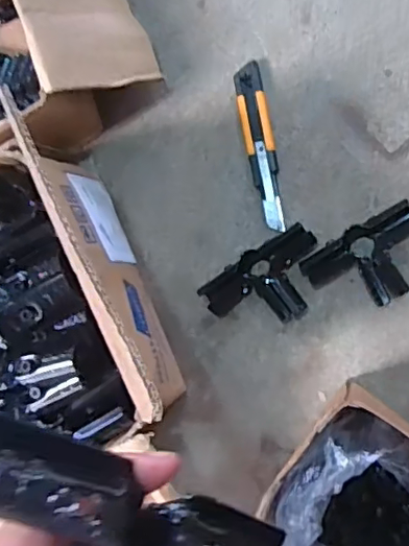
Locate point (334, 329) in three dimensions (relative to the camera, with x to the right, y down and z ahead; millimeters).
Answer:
(139, 58, 629)

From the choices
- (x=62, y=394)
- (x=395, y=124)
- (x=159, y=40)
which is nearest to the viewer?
(x=62, y=394)

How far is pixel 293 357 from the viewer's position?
0.642m

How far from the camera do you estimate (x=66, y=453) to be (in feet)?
0.721

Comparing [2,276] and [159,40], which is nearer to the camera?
[2,276]

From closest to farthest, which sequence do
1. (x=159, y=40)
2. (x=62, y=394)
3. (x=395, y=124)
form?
(x=62, y=394)
(x=395, y=124)
(x=159, y=40)

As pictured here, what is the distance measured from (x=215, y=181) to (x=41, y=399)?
282 mm

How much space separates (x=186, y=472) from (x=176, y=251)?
23.7cm

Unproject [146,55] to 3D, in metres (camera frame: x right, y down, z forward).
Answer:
(-0.062, -0.237, 0.638)

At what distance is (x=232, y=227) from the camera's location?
658mm

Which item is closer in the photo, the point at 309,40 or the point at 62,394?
the point at 62,394

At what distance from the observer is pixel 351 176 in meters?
0.626

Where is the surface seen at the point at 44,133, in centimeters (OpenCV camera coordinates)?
(-15.5, -14.0, 60.2)

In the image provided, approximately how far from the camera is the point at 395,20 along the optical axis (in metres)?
0.606

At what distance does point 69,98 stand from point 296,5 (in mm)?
271

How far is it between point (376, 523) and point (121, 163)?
464 mm

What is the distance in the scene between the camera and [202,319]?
2.210 feet

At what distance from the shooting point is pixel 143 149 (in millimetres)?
691

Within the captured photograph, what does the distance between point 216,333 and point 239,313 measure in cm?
3.4

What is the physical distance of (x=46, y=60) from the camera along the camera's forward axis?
57.6 cm

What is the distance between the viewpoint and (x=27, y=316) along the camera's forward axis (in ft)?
1.694

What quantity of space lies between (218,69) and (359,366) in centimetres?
36.2
